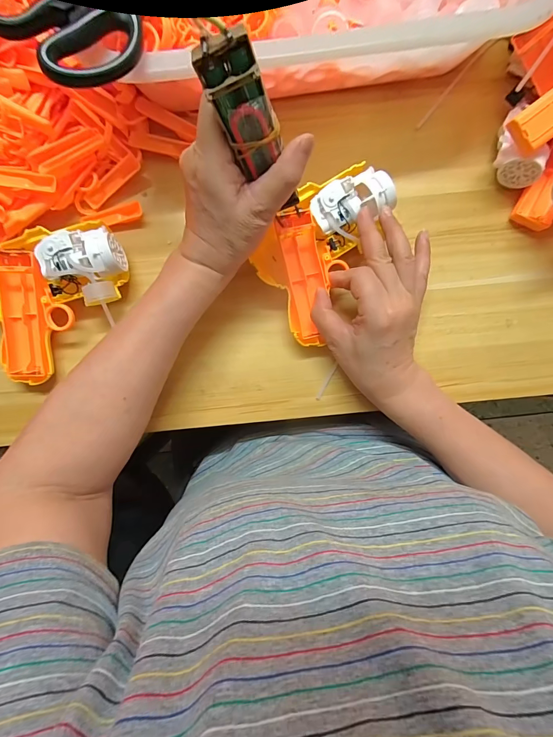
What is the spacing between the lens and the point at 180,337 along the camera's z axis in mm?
276

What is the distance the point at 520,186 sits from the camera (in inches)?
12.68

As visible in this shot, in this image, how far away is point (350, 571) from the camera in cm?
17.7

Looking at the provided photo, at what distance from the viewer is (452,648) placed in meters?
0.153

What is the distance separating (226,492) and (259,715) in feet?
0.412

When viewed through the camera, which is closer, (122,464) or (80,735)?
(80,735)

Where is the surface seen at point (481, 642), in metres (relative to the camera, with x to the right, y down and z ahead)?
(0.093, 0.124, 0.156)

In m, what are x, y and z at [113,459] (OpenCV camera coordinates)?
(-0.125, 0.070, 0.263)

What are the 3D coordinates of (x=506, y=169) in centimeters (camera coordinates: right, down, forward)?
(21.0, -18.1, 31.3)

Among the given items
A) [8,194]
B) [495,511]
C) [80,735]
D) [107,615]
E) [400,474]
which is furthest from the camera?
[8,194]

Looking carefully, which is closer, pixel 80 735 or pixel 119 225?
pixel 80 735

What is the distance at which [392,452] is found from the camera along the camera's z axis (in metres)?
0.315

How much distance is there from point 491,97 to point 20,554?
0.512 metres

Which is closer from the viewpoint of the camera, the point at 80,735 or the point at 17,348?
the point at 80,735

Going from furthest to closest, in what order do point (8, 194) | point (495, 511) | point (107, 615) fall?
point (8, 194) → point (495, 511) → point (107, 615)

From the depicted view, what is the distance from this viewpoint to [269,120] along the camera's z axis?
0.212 metres

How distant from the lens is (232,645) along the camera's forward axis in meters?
0.147

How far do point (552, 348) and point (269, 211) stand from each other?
1.019 ft

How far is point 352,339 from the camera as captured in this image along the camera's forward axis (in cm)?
28.7

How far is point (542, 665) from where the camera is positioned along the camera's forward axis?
145mm

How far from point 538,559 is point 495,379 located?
0.619 ft

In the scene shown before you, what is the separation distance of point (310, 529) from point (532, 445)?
1.164m

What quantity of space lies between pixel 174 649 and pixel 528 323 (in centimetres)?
38.8
